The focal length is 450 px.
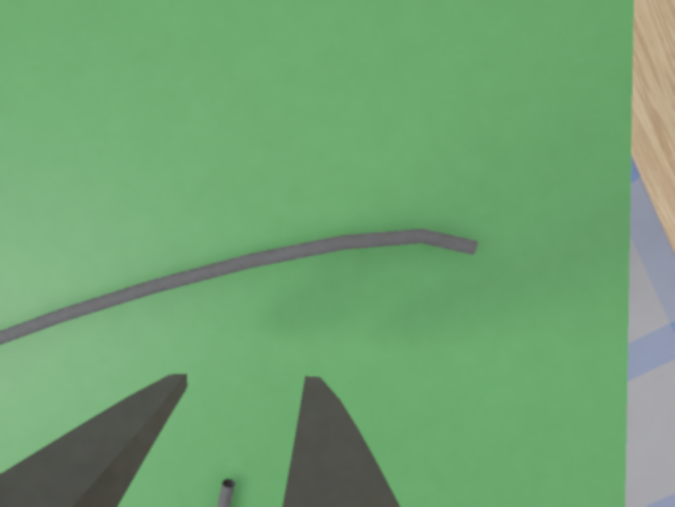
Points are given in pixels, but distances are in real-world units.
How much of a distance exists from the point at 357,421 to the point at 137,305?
0.081 metres

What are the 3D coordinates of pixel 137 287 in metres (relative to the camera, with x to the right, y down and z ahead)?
(-0.061, 0.010, 0.138)

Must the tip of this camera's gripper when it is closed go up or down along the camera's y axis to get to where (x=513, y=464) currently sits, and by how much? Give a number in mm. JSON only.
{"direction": "down", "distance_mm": 36}

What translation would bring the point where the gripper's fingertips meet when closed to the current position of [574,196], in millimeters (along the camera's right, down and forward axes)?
(96, -53, 6)

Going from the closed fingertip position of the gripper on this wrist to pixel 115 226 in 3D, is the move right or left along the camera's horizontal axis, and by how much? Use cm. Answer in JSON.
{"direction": "left", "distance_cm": 4.3}

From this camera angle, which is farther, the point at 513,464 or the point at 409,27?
the point at 513,464

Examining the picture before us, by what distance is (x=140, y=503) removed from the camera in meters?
0.160

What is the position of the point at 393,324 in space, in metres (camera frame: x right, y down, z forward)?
(0.018, 0.022, 0.143)

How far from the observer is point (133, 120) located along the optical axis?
5.18 inches

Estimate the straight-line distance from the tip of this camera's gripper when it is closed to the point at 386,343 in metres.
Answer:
0.046

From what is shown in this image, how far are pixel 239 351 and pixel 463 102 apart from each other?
0.337 ft

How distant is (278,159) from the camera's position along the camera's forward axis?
133 millimetres

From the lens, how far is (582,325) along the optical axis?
141mm

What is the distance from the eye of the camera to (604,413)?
5.82 inches

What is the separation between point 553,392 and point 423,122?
96 millimetres

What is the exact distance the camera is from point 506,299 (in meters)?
0.140

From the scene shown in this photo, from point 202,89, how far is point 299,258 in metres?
0.056

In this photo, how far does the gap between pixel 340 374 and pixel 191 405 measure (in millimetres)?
51

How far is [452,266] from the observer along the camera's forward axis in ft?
0.454

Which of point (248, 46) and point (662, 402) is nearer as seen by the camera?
point (248, 46)

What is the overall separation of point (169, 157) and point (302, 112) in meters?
0.042

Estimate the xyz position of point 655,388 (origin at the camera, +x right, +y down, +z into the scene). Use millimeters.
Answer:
(103, 44, 146)

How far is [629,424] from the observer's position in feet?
0.488

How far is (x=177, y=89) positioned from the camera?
5.09 inches

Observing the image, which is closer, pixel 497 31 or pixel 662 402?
pixel 497 31
